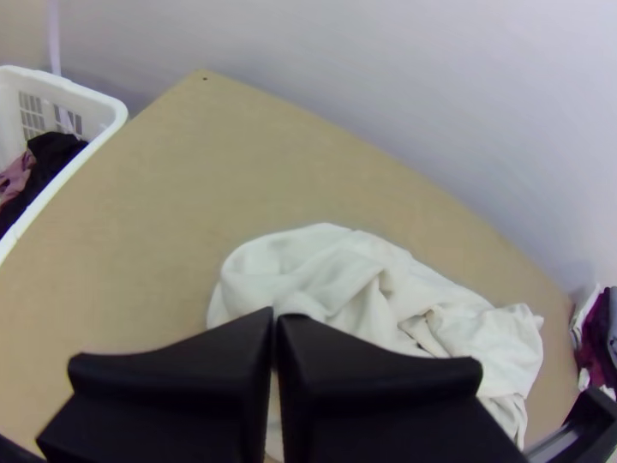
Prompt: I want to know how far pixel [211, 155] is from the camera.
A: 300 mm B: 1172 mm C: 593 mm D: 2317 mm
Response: A

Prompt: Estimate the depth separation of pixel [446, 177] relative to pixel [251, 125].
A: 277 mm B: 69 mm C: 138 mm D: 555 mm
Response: C

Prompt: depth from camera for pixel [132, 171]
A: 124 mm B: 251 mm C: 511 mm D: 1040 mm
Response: B

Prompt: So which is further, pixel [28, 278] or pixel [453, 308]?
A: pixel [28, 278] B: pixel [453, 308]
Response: B

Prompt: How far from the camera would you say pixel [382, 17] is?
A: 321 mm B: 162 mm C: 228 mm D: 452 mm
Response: A

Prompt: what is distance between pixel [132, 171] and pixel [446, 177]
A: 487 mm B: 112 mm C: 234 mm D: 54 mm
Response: A

